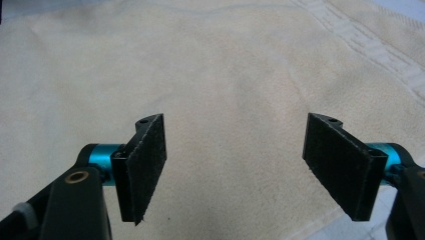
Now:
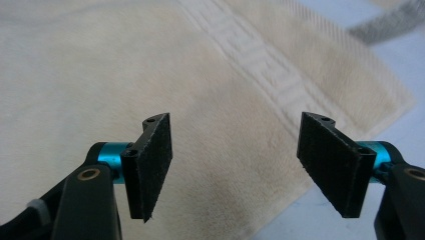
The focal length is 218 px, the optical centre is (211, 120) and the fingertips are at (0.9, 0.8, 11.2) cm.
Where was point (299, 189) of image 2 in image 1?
out of view
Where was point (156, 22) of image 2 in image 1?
[290, 21]
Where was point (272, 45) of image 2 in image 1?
[390, 45]
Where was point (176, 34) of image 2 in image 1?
[309, 31]
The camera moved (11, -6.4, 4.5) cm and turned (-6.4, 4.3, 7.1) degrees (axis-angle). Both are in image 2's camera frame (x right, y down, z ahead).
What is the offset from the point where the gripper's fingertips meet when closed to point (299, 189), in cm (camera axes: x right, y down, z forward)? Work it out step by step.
Same point in image 1: out of view, so can't triangulate
Estimated depth ≈ 13.8 cm
Right of the camera = (x − centre x) × depth ÷ focal length = (299 − 211) × 13.8 ÷ 218 = 5.6 cm
Down from the camera = (y − centre y) × depth ÷ focal length = (189 − 120) × 13.8 ÷ 218 = 4.4 cm
Offset = (right, down, depth) − fingertips = (5.6, 4.4, 13.8) − (0.9, 0.8, 11.2) = (4.7, 3.6, 2.6) cm
Between the fingers? no
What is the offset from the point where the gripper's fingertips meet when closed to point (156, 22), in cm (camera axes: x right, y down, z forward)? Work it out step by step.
Same point in image 1: (290, 21)
Lens distortion: small
With the camera's turn undone = (290, 21) rotated by (6.4, -4.3, -7.1) degrees = (261, -16)
Shift in x = 261 − 156 = 105 px
Pixels from centre = 261 − 211 = 50 px
Depth = (focal length × move right − pixels from centre × move ahead) ÷ shift = (218 × 11 − 50 × 4.5) ÷ 105 = (2398 − 225) ÷ 105 = 2173 ÷ 105 = 20.7 cm
Right of the camera = (x − centre x) × depth ÷ focal length = (156 − 211) × 20.7 ÷ 218 = -5.2 cm
Down from the camera = (y − centre y) × depth ÷ focal length = (22 − 120) × 20.7 ÷ 218 = -9.3 cm
Offset = (right, down, depth) − fingertips = (-5.2, -9.3, 20.7) − (0.9, 0.8, 11.2) = (-6.1, -10.1, 9.5) cm
Between the fingers? no
